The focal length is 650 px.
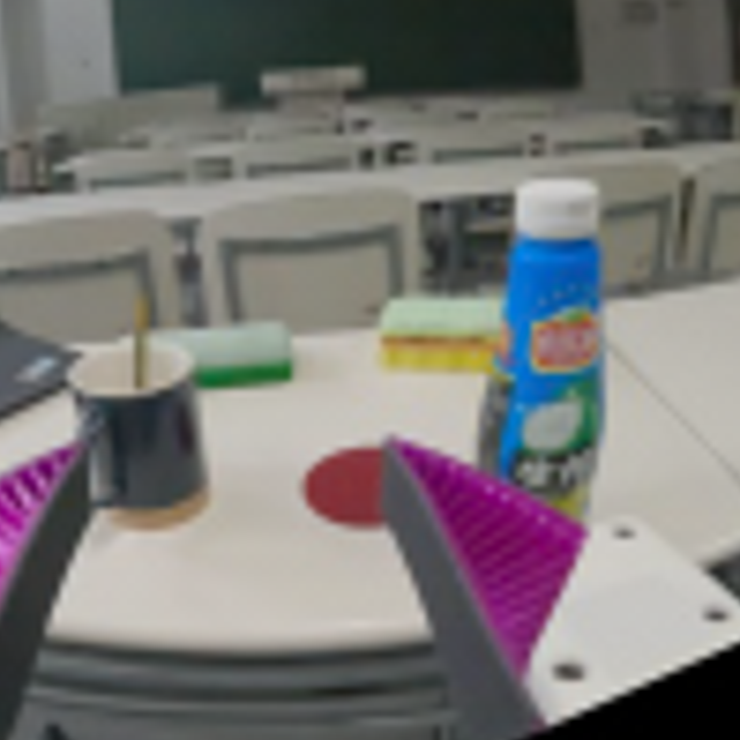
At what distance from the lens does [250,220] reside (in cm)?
118.2

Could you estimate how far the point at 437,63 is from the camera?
17.571 feet

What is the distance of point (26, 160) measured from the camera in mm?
3264

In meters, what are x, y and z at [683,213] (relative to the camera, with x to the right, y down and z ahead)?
(0.784, -0.326, 1.439)

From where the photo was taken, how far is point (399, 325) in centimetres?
57.6

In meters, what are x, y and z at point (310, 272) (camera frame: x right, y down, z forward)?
(-0.114, -0.187, 1.253)

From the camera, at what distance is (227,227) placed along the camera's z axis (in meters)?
1.181

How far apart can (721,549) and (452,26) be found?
5829 millimetres

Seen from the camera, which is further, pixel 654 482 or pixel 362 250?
pixel 362 250

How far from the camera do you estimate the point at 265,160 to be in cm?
219.1

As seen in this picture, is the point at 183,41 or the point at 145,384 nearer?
the point at 145,384

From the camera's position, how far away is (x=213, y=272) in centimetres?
121.3

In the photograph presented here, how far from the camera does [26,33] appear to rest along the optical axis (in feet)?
15.768

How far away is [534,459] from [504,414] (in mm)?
26

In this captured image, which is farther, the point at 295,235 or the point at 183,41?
the point at 183,41

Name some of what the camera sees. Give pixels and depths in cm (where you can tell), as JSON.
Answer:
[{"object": "green chalkboard", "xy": [340, 26], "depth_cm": 513.2}, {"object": "flat red disc", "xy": [355, 482], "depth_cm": 43.4}, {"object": "clear water bottle", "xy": [549, 340]}, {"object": "dark cup", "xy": [145, 444], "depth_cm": 35.7}]

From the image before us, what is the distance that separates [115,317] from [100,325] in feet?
0.111

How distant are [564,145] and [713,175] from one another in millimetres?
982
